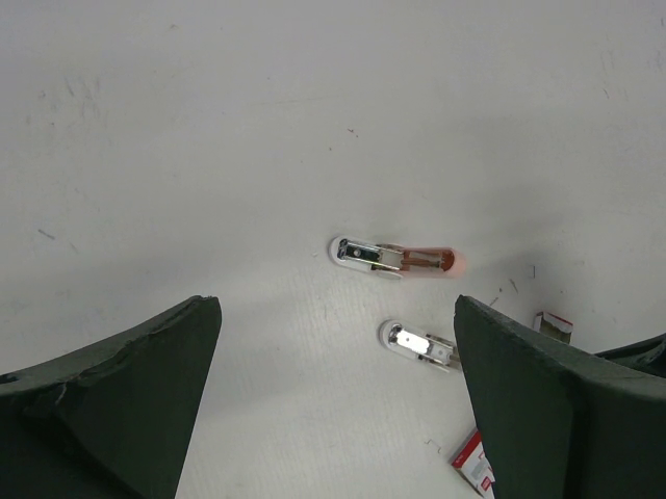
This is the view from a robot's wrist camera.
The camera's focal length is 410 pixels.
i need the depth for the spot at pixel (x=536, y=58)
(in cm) 44.4 cm
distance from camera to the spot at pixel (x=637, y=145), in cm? 46.6 cm
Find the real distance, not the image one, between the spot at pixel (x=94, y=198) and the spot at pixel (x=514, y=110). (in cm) 40.6 cm
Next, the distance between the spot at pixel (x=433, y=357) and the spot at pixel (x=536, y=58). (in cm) 34.6 cm
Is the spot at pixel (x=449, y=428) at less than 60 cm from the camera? yes
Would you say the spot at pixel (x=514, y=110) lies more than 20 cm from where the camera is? yes
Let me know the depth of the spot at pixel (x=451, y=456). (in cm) 35.6 cm
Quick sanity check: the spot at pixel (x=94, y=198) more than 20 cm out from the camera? yes
